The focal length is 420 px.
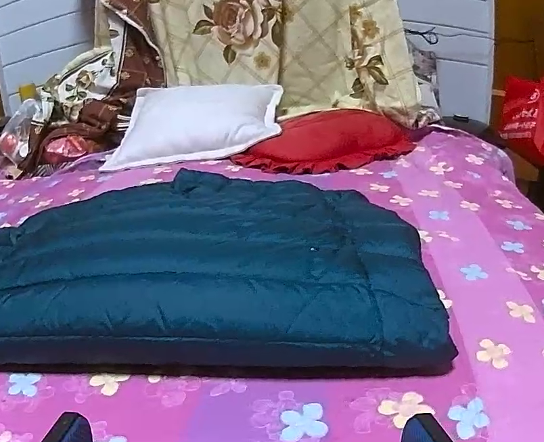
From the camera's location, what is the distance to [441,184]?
0.770m

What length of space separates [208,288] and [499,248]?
1.426 ft

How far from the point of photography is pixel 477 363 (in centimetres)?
33.7

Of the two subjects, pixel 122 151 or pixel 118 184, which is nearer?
pixel 118 184

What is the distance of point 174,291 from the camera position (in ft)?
1.076

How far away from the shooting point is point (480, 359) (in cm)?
34.3

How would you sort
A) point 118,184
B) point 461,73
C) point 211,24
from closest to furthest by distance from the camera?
point 118,184 → point 211,24 → point 461,73

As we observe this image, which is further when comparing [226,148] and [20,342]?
[226,148]

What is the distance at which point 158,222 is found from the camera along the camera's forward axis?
430mm

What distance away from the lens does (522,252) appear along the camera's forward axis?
528mm

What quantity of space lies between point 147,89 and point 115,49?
16.9cm

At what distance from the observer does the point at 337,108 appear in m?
1.040

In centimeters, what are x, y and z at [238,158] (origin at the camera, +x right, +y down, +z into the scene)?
(-7.0, -13.6, 89.9)

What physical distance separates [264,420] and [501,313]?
11.38 inches

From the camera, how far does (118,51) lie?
3.692ft

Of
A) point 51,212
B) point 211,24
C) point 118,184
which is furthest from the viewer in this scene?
point 211,24

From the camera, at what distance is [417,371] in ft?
1.094

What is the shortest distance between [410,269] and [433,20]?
3.948 ft

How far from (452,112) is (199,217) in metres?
1.227

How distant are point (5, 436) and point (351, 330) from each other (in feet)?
1.009

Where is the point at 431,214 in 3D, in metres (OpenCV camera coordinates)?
(0.254, -0.018, 0.637)

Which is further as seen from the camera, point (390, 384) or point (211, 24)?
point (211, 24)

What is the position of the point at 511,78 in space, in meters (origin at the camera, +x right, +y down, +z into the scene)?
(0.837, -0.540, 1.240)
